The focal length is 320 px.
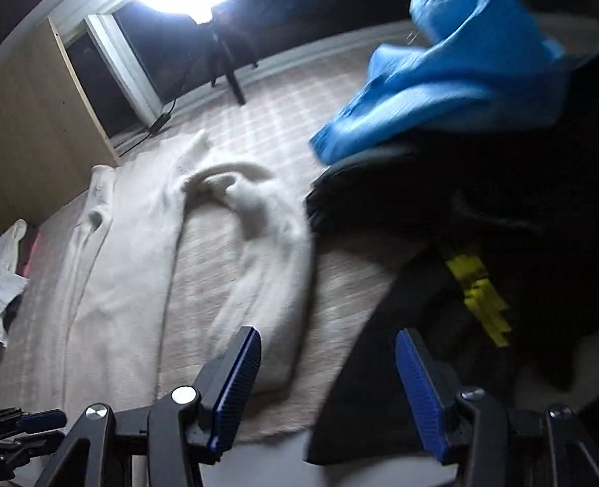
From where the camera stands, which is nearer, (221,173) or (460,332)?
(460,332)

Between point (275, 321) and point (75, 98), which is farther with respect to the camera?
point (75, 98)

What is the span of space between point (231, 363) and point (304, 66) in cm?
66.6

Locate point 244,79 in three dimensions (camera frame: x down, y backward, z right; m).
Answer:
(-0.370, -0.637, -0.130)

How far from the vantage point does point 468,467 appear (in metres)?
0.05

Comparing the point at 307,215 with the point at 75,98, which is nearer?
the point at 307,215

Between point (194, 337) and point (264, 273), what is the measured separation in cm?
9.9

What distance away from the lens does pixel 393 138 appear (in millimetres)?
231

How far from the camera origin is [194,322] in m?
0.31

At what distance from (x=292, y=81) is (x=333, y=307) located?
0.49 metres

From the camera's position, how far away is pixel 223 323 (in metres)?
0.30

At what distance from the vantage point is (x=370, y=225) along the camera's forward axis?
0.30 metres

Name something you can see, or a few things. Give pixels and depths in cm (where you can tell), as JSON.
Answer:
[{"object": "sweater", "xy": [132, 268], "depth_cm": 39.5}, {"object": "table", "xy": [274, 483], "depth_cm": 19.8}, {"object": "dark garment", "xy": [531, 228]}, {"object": "crumpled garment", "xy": [455, 80], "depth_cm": 18.8}]

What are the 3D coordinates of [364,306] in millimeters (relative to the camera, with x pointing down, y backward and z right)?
(54, -262, 55)

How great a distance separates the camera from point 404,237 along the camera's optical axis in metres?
0.29

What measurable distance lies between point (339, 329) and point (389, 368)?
0.06 m

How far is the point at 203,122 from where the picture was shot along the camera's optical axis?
1.928ft

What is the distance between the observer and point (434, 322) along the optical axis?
217 mm
